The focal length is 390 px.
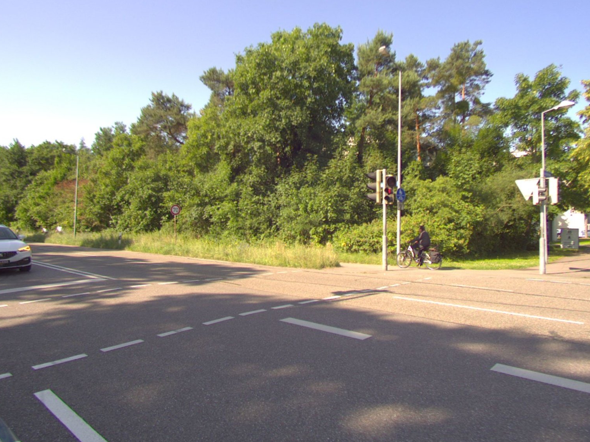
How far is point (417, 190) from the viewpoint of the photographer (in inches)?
860

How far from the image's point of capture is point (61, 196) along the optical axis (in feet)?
150

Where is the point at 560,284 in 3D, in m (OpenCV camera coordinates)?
(7.28, 1.70, 10.82)

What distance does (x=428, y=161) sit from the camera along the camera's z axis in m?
33.6

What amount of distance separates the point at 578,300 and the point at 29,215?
56052 mm

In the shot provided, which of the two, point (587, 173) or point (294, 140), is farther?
point (294, 140)

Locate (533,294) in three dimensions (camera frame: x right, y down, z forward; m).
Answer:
(5.38, 1.62, 8.92)

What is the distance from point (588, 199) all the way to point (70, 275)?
101 ft

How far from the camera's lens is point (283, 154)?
29245 mm

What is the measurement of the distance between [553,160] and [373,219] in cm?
1099

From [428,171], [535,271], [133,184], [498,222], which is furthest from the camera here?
[133,184]

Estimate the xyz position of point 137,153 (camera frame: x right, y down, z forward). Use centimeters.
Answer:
(-1656, -699, 4089)

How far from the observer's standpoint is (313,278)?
11384 mm

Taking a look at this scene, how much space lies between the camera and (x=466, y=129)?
32529 mm

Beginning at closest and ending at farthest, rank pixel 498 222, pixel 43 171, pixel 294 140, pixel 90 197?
pixel 498 222 → pixel 294 140 → pixel 90 197 → pixel 43 171

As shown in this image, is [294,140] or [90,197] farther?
[90,197]

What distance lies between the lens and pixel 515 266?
16.4 metres

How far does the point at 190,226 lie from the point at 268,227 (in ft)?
26.1

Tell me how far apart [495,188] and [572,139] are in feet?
20.3

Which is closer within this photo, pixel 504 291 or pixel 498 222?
pixel 504 291

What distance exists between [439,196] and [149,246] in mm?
16282

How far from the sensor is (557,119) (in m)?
23.8

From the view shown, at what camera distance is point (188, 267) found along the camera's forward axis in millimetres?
14199
